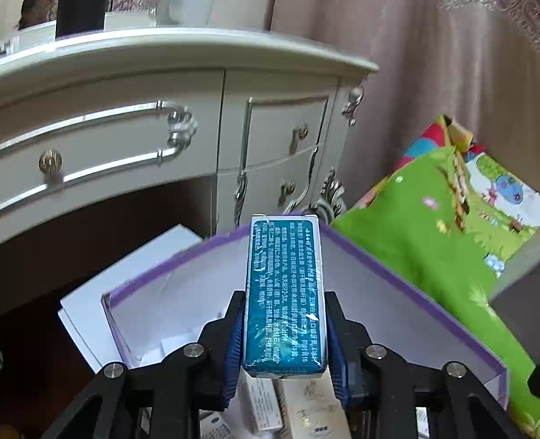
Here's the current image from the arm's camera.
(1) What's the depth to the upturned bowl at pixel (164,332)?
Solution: This image doesn't seem to have an upturned bowl in it.
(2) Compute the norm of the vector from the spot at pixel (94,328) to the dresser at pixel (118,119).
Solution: 25.4 centimeters
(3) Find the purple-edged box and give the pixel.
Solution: (439,313)
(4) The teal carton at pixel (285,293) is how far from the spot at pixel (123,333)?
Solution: 19.1 centimeters
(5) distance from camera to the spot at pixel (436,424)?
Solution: 5.0 centimeters
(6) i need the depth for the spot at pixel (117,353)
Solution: 26.0 centimeters
